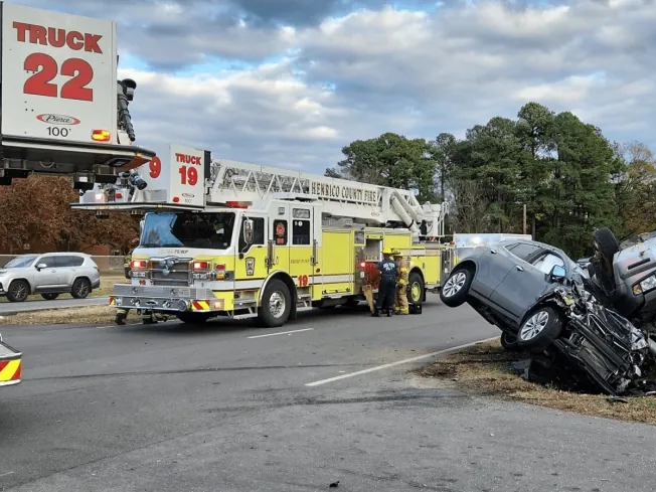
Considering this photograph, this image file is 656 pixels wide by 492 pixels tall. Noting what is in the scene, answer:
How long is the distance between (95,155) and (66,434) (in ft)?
8.20

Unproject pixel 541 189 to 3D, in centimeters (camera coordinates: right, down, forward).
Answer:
(1912, -504, 6235)

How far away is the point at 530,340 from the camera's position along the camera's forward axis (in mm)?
8197

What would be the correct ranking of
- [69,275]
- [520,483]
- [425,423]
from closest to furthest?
[520,483] < [425,423] < [69,275]

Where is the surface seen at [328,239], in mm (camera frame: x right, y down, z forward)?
(16, -141, 16482)

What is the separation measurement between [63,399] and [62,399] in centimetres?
1

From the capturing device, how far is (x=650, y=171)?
6940 cm

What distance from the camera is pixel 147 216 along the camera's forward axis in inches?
569

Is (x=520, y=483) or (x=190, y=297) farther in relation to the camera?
(x=190, y=297)

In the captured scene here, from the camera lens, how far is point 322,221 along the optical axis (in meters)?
16.6

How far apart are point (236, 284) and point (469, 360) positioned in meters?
5.12

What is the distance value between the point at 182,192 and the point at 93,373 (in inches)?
175

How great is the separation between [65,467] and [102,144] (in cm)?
275

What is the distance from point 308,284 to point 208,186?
3.37 meters

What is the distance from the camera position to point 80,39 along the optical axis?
6267 mm

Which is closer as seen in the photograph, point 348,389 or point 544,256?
point 348,389

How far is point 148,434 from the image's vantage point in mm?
6333

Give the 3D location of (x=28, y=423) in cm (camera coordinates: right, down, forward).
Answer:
(-282, 167, 678)

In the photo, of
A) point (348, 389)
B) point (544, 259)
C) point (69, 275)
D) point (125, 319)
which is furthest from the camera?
point (69, 275)

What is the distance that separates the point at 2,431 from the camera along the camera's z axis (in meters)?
6.49

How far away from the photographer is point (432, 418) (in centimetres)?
689

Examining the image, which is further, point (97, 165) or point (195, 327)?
point (195, 327)

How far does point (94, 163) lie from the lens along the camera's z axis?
6.73 meters
